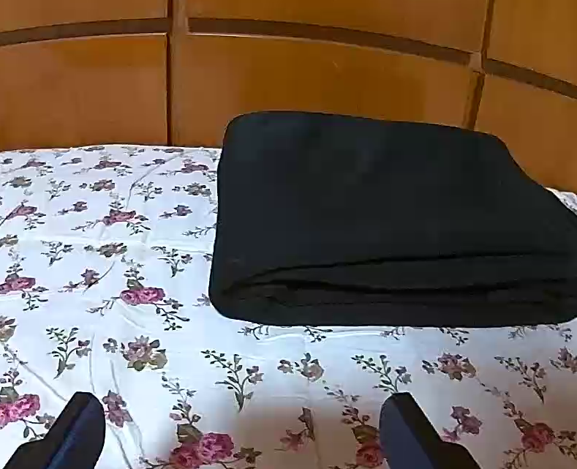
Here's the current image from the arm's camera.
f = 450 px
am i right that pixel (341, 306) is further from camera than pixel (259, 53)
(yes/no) no
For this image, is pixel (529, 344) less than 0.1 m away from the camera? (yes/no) no
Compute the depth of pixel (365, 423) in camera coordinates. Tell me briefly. I'd say 0.216 m.
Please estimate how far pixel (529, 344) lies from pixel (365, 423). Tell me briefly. Estimated: 0.149 m.
